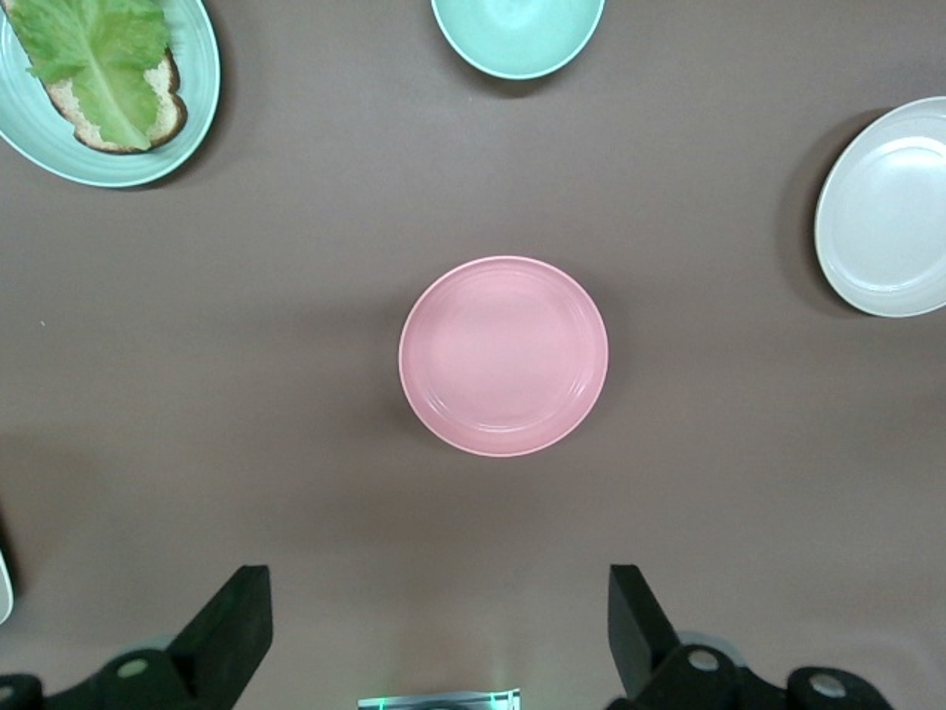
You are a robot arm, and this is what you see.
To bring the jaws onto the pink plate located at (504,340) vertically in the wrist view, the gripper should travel 4.7 cm up.
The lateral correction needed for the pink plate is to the right.
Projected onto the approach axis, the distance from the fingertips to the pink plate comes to 40.3 cm.
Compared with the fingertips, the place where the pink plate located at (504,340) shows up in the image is higher.
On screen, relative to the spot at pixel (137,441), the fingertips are lower.
